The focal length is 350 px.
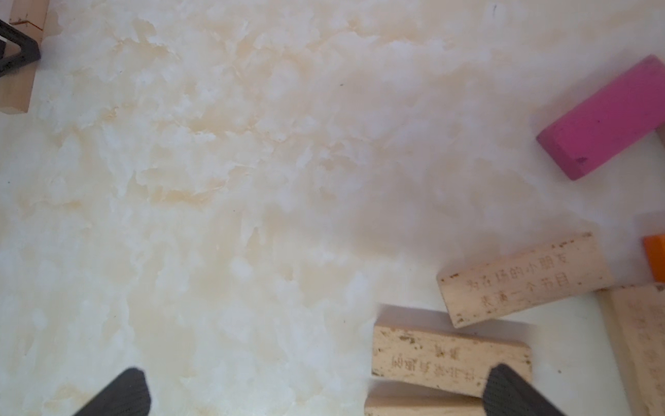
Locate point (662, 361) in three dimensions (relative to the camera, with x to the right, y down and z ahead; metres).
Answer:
(0.145, 0.062, 0.166)

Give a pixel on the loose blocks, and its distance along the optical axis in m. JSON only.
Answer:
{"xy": [521, 277], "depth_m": 0.181}

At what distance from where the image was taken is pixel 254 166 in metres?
0.235

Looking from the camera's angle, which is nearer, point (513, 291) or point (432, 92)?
point (513, 291)

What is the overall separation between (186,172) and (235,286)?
0.086 meters

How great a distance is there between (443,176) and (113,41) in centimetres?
28.7

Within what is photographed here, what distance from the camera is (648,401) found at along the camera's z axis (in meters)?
0.165

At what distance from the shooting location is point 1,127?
295 mm

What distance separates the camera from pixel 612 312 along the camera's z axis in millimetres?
174

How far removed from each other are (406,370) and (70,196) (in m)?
0.277

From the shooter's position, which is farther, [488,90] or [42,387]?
[42,387]

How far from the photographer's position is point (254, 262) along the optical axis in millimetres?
227

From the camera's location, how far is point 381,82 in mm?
223

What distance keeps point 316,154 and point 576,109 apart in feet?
0.469

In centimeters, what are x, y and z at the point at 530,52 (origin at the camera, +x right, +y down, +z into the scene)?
(11.5, -8.5, 20.6)

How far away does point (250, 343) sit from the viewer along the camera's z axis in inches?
8.69

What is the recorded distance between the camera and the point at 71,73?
0.284 meters

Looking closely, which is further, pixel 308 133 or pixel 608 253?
pixel 308 133
